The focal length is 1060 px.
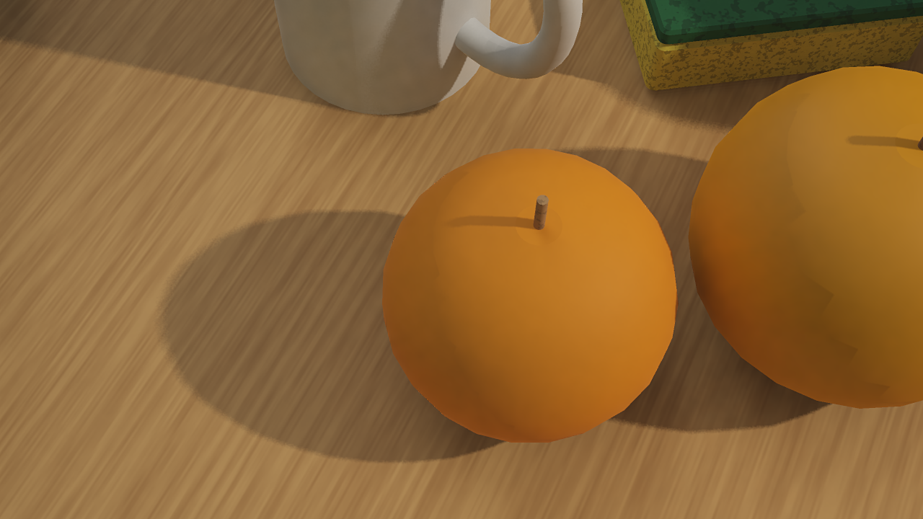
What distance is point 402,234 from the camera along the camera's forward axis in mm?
247

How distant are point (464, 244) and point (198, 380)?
9.4 cm

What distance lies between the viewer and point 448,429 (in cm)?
27.6

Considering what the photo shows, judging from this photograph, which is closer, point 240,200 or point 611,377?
point 611,377

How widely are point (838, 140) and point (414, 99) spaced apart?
0.442 feet

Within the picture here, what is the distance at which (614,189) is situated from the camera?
0.794ft

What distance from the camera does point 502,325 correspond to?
0.225 m

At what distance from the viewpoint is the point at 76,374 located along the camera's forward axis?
0.282 m

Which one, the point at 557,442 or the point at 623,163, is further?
the point at 623,163

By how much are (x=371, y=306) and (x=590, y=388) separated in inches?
3.28

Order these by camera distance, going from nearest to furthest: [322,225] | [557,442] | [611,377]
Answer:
[611,377]
[557,442]
[322,225]

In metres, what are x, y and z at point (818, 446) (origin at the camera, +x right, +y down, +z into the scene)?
(0.093, 0.049, 0.275)

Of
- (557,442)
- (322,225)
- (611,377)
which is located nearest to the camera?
(611,377)

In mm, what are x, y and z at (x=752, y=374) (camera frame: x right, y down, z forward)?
(79, 31, 285)

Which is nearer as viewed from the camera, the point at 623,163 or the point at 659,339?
the point at 659,339

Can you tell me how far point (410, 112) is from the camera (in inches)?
12.86

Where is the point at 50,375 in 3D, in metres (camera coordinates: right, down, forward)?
(-0.110, 0.031, 0.282)

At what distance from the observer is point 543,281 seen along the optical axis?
0.225 metres

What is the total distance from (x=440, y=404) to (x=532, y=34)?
0.483ft

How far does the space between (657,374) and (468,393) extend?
0.072 meters

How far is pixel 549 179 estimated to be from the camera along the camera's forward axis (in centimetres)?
23.8

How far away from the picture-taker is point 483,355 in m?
0.227
